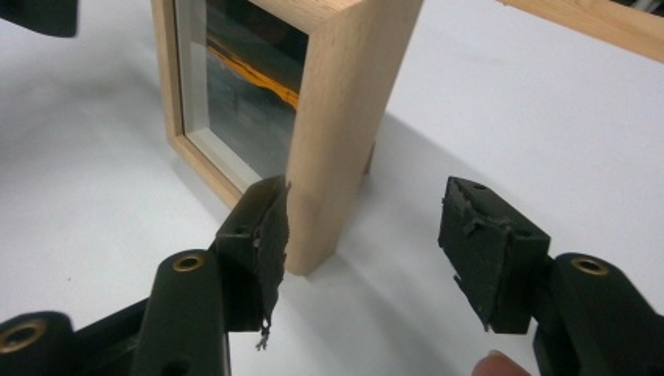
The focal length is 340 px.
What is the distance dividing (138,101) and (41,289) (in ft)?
0.454

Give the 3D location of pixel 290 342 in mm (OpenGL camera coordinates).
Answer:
(-18, -69, -152)

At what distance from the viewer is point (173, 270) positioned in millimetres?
64

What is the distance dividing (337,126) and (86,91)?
24.7 centimetres

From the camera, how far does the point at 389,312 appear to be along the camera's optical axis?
0.156 metres

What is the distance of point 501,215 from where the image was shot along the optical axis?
0.076m

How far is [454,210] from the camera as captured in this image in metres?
0.089

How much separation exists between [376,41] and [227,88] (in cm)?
9.1

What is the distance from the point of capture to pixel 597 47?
0.246 metres

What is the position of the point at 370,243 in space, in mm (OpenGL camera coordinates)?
(20, -29, -175)

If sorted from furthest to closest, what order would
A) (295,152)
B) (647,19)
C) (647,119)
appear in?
(647,19) > (647,119) > (295,152)

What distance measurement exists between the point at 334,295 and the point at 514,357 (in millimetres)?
81

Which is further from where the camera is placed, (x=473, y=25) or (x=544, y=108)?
(x=473, y=25)

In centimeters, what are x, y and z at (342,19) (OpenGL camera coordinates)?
(0.3, 4.5, -9.2)

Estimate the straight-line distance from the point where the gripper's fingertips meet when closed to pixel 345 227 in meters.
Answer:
0.070

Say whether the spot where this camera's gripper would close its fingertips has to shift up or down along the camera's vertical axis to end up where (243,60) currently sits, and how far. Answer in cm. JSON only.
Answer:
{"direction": "up", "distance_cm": 6.1}

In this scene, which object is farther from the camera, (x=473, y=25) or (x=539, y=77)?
(x=473, y=25)

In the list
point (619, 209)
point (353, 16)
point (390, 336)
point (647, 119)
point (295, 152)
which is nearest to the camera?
point (353, 16)

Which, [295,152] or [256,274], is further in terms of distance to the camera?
[295,152]

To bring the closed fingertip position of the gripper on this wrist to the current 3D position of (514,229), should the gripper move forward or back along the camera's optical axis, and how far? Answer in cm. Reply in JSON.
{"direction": "back", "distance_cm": 4.2}

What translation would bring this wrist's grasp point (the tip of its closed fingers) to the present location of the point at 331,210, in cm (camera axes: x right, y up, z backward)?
(-0.9, -0.3, -3.0)

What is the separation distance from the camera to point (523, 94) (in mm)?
225

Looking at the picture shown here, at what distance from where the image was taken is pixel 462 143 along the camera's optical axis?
20.7cm

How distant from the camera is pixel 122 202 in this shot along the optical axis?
0.656 feet

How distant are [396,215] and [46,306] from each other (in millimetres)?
184

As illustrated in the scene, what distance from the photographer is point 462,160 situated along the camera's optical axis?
7.85 inches
